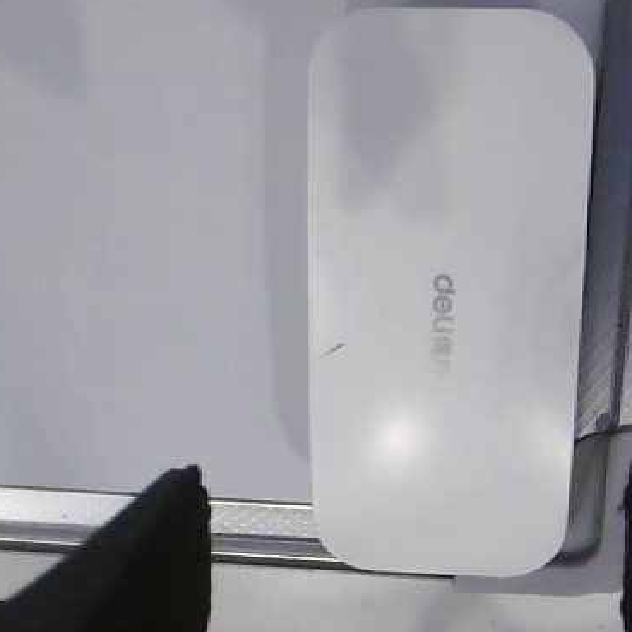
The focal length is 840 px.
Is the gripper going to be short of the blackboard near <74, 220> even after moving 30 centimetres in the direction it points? no
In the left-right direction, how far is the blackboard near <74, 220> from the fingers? left 8.7 centimetres
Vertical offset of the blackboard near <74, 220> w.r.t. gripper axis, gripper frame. up 1.0 centimetres
